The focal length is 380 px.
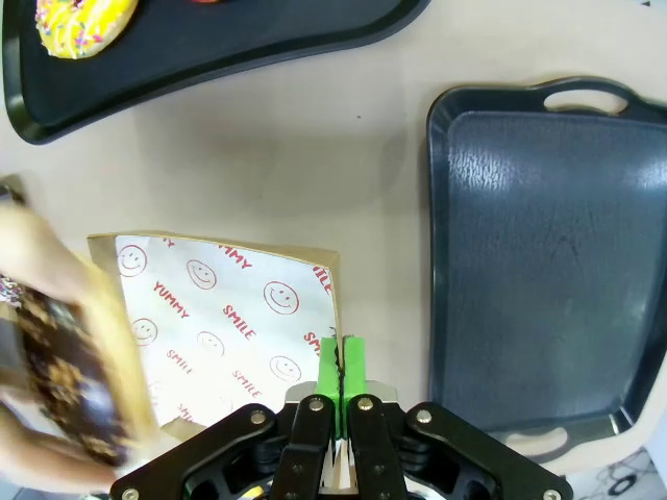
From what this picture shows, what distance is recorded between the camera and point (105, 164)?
0.338m

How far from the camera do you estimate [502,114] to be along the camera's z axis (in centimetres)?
27.0

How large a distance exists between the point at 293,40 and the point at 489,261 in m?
0.254

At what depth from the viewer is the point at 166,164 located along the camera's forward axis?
0.329m

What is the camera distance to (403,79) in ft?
0.908

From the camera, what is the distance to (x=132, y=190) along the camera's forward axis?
1.128 feet

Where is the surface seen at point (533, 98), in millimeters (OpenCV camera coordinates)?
(156, -126, 249)

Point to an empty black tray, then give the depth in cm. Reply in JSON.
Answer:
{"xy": [552, 259], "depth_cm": 30.7}

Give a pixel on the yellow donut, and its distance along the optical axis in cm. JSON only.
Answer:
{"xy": [82, 21], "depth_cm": 24.5}

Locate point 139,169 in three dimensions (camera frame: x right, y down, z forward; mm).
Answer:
(-195, -89, 335)

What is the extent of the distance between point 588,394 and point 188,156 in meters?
0.508

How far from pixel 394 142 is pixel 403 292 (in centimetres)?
13.6

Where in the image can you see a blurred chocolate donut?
(51, 390)

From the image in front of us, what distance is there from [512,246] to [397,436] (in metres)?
0.263

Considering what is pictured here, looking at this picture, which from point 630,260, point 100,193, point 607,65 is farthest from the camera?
point 100,193

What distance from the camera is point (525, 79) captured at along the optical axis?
0.851 ft

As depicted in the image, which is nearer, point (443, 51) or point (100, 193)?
point (443, 51)

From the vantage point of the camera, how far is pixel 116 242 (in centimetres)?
16.5

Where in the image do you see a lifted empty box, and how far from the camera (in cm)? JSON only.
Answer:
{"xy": [224, 313], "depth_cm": 15.2}

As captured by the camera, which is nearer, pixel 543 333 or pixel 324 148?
pixel 324 148

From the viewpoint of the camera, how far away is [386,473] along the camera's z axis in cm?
7.6
